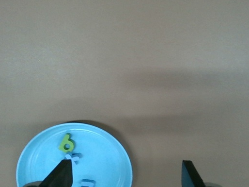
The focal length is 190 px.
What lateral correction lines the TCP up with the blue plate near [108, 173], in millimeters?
47 mm left
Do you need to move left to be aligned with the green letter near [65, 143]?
yes
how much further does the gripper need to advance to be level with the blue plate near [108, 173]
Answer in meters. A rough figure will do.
0.18 m
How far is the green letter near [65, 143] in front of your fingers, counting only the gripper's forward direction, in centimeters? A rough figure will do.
17 cm
